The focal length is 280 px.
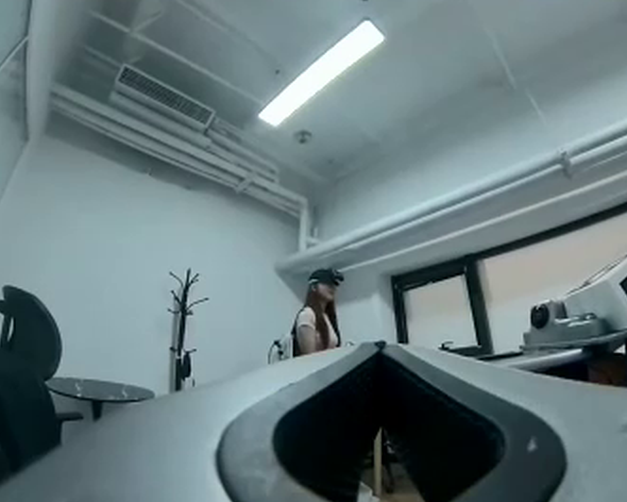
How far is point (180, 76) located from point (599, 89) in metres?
4.02

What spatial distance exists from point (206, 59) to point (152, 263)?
1950 millimetres

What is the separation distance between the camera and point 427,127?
2.84 meters

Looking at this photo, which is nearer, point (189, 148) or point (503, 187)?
point (503, 187)

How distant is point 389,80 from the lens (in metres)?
2.40

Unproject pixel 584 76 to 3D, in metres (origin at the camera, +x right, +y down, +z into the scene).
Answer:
(2.386, -1.525, 1.527)

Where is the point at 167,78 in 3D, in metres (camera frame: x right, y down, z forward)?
(-1.576, -1.664, 2.557)

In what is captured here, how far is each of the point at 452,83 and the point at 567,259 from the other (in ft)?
6.67

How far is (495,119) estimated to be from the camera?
7.255 feet

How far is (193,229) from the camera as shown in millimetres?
3040

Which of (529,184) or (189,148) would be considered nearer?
(529,184)

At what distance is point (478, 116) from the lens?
236.3cm

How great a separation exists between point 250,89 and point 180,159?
3.235 feet

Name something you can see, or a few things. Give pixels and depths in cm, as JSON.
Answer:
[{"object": "black coat stand", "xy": [184, 316], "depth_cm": 267.4}]

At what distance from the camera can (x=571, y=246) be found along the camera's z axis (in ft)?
6.00

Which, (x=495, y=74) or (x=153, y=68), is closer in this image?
(x=495, y=74)

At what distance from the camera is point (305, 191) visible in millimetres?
3884

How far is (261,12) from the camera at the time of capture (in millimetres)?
1895
